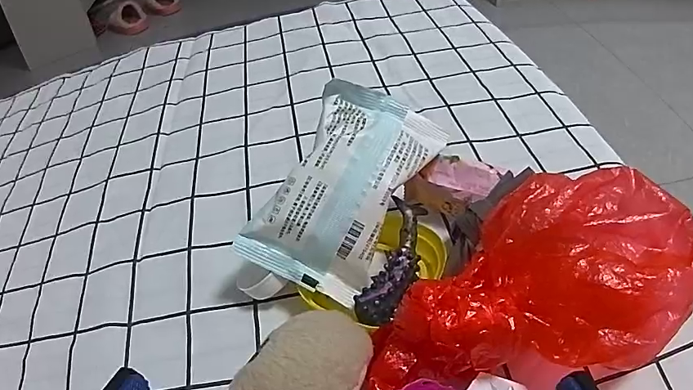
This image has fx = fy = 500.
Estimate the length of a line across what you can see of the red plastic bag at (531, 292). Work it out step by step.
True span: about 7.0 cm
Edge pixels: (519, 187), (539, 354)
Apparent span = sqrt((539 - 519)^2 + (354 - 187)^2) = 168 px
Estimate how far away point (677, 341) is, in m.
0.216
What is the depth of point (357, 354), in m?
0.195
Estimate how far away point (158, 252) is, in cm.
30.0
